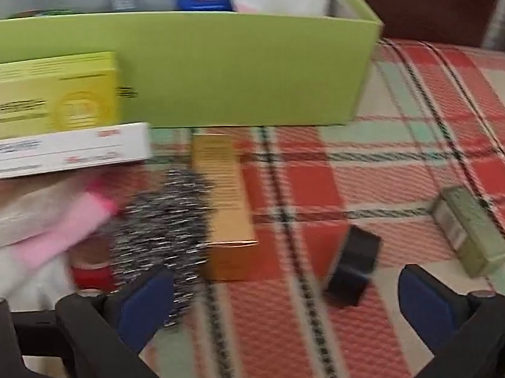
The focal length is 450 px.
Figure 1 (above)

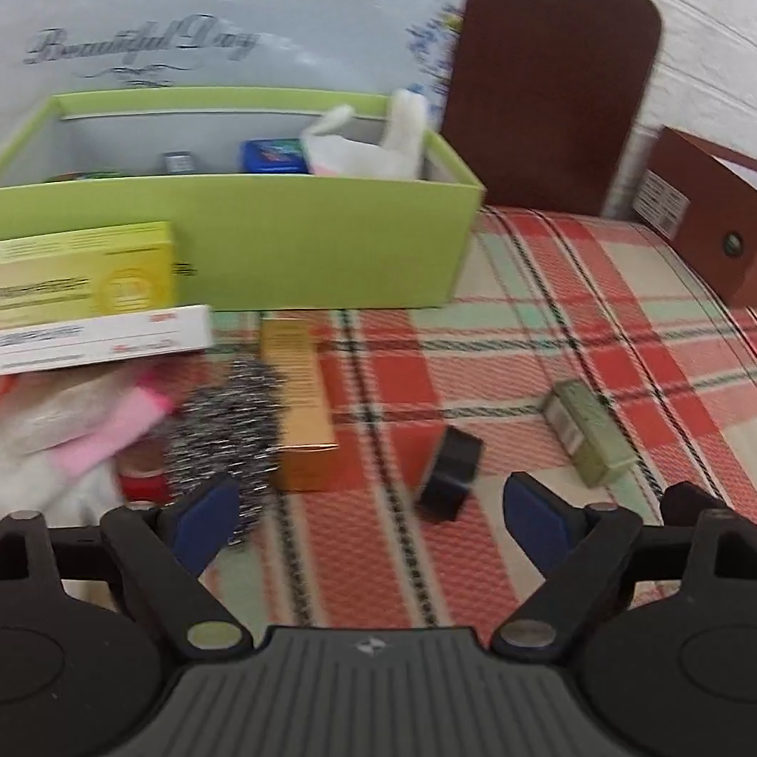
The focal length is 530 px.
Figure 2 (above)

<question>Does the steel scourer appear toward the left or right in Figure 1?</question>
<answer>Left.</answer>
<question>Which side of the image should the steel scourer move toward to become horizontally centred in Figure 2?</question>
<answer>Right.</answer>
